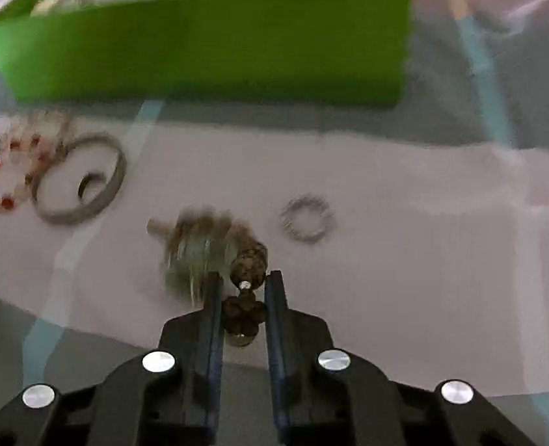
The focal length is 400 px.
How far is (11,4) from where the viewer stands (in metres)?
0.22

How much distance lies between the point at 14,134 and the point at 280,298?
0.780 ft

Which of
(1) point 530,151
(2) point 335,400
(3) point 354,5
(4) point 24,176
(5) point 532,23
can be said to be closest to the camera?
(2) point 335,400

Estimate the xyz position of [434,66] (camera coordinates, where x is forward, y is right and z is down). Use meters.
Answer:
(0.236, 0.108, -0.100)

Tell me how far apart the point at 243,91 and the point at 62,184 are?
118mm

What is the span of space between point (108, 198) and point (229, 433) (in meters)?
0.13

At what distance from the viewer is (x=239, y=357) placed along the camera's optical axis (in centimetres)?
14.6

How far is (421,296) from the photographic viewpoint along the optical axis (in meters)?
0.15

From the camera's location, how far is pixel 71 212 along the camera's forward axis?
188mm

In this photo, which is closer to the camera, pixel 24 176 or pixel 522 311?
pixel 522 311

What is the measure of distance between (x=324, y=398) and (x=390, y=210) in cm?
11.7

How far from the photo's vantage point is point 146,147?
0.703 feet

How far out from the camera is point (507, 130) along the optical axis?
0.649 ft

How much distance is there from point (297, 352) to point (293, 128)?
0.490 feet

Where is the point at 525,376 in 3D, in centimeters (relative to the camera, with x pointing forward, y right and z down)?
(12.7, 9.9, 6.3)

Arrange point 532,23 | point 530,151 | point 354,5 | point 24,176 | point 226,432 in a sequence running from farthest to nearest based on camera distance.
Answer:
point 532,23 → point 24,176 → point 530,151 → point 354,5 → point 226,432

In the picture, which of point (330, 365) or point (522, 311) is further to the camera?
point (522, 311)

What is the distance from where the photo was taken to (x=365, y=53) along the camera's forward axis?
0.616 ft

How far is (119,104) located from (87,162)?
52mm

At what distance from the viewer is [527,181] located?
17.7 centimetres

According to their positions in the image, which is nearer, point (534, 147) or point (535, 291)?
point (535, 291)

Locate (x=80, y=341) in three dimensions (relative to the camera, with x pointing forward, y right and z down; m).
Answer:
(0.152, -0.081, 0.052)

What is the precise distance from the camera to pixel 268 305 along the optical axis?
0.344ft
